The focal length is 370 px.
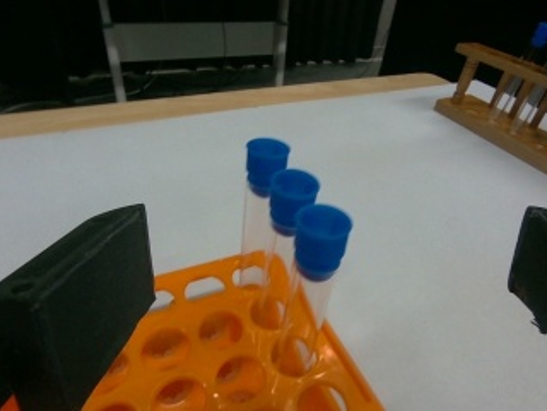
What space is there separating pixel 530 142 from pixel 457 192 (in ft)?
0.477

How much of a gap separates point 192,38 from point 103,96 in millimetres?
552

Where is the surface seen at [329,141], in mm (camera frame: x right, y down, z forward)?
(59, -68, 391)

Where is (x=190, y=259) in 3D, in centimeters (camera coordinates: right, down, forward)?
(-5.5, 3.6, 25.0)

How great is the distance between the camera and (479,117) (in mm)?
440

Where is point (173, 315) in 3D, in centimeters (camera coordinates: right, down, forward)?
(-4.2, 4.7, 15.9)

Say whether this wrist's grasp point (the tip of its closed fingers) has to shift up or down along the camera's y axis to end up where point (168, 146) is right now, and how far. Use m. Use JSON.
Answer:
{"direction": "up", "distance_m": 0.064}

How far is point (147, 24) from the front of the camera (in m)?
1.545

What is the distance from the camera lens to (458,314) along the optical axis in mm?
227

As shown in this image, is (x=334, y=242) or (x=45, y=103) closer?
(x=334, y=242)

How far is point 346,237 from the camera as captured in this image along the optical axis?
0.340ft

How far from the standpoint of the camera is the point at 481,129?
428 millimetres

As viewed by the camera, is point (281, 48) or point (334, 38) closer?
point (281, 48)

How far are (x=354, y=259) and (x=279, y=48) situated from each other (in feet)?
5.637

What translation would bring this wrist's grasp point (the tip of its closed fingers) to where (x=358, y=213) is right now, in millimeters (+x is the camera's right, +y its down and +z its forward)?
(53, -1, 187)

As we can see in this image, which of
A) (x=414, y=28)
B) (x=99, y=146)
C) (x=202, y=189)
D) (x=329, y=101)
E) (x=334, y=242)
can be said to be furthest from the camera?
(x=414, y=28)

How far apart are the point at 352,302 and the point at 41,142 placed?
30.9 cm

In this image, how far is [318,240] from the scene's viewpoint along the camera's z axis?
0.335 ft

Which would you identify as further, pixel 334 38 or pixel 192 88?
pixel 334 38

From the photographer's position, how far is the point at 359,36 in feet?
8.155

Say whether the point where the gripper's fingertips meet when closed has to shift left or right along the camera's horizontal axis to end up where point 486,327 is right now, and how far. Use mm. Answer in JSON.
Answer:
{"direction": "right", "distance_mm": 115}

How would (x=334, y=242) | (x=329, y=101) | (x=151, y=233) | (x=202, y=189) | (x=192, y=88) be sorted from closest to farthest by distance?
(x=334, y=242)
(x=151, y=233)
(x=202, y=189)
(x=329, y=101)
(x=192, y=88)

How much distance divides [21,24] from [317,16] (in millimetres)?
1549

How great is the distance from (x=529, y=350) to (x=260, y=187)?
0.194 m

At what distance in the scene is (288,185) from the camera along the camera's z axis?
126mm

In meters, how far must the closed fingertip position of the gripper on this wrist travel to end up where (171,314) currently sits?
0.085

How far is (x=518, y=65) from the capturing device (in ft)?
1.238
